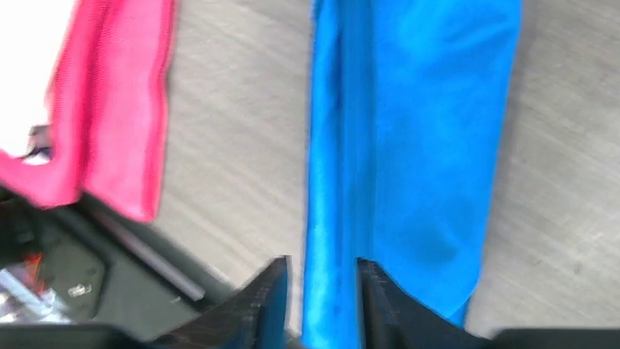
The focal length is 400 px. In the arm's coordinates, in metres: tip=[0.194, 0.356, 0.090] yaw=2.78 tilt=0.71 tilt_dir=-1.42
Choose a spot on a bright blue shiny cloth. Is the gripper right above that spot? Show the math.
Bright blue shiny cloth: at (414, 49)
Going straight down, the gripper lands at: (370, 230)
Error right in the image ≈ 0.018 m
Error up in the image ≈ 0.083 m
Image right, in the arm's axes = (cos(yaw), sin(yaw)) = (cos(2.78), sin(2.78)) = (-0.935, 0.354)
Image up, in the arm's axes = (-sin(yaw), cos(yaw)) = (-0.354, -0.935)
Move = error right × image right + error up × image up = 0.018 × (-0.935, 0.354) + 0.083 × (-0.354, -0.935) = (-0.046, -0.071) m
New position = tip + move = (0.194, 0.356) + (-0.046, -0.071) = (0.148, 0.285) m
Length of the move = √((-0.046)² + (-0.071)²) = 0.085 m
Lined up (within 0.02 m)? 0.085 ≥ 0.02, so no
